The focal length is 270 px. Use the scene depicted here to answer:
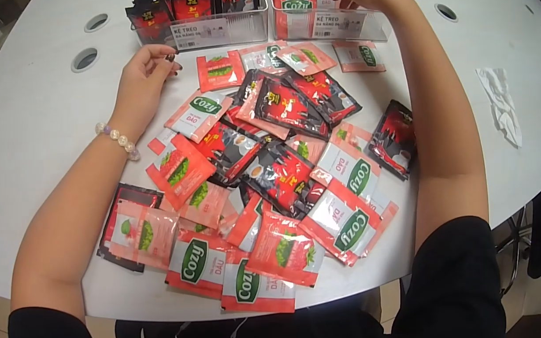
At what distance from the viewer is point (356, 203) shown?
0.28m

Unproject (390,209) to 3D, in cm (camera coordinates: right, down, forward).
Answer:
(14.2, 4.9, 29.4)

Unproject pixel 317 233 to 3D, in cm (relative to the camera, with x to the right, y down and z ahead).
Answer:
(5.1, 6.6, 27.3)

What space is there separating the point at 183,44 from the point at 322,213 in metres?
0.31

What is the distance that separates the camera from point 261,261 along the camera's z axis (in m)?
0.26

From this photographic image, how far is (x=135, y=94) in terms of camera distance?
279mm

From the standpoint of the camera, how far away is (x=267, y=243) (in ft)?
0.88

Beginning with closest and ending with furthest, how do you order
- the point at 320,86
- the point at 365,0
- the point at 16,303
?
the point at 16,303 → the point at 365,0 → the point at 320,86

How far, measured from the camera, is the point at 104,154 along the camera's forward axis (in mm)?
264

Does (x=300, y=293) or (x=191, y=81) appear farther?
(x=191, y=81)

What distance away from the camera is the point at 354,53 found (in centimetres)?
38.1

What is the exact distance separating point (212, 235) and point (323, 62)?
10.93 inches

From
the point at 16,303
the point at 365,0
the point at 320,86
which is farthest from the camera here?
the point at 320,86

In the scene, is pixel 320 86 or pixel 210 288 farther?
pixel 320 86

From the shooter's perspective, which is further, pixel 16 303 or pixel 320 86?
pixel 320 86

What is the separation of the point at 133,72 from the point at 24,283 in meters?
0.28

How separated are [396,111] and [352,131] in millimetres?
78

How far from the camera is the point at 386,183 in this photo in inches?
12.07

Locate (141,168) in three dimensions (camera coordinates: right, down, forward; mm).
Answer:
(-160, 2, 310)

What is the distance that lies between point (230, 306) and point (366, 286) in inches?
5.85

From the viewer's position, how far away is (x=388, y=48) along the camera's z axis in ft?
1.28

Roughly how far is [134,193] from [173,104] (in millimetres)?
135

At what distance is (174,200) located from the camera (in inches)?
11.27
